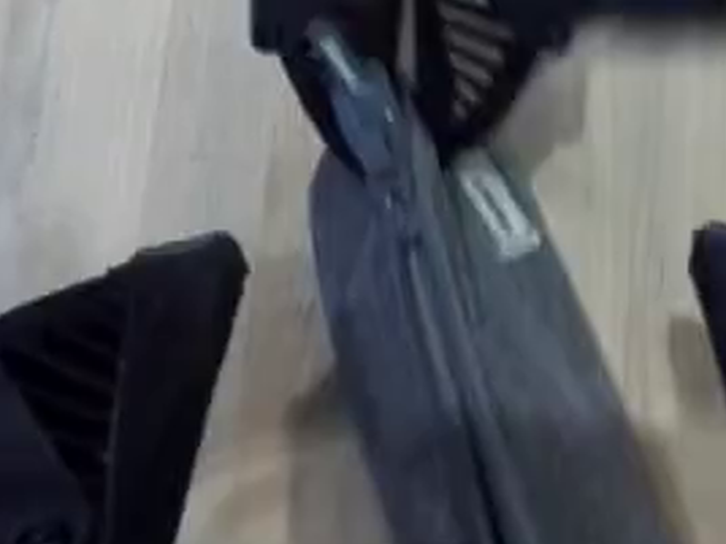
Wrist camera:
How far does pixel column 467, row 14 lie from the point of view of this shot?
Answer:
about 26.3 cm
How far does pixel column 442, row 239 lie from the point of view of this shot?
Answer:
about 27.1 cm
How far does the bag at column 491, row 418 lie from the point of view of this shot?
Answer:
about 26.6 cm
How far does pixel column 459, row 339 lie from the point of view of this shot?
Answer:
about 26.8 cm
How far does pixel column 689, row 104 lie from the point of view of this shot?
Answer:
about 35.0 cm
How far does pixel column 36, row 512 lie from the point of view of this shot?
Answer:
about 12.1 cm
